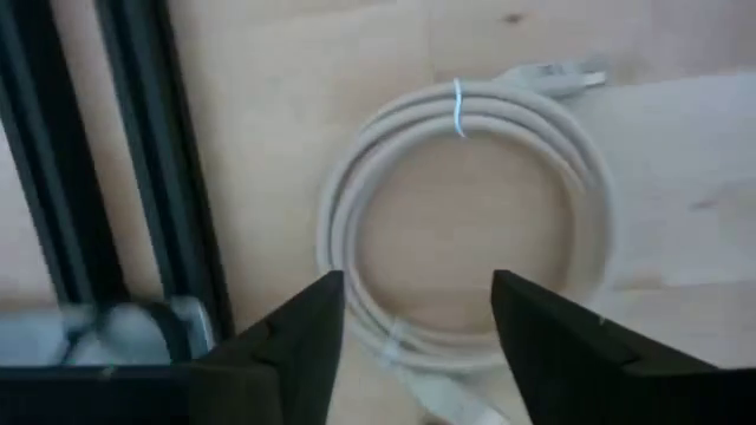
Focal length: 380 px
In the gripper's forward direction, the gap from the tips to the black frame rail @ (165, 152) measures 6.8cm.
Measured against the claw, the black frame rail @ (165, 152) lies left.
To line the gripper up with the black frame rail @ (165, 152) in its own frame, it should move 10.4cm left and 2.5cm up.
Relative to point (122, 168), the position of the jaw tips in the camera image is lower.
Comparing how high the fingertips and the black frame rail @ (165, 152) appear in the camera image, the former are lower.
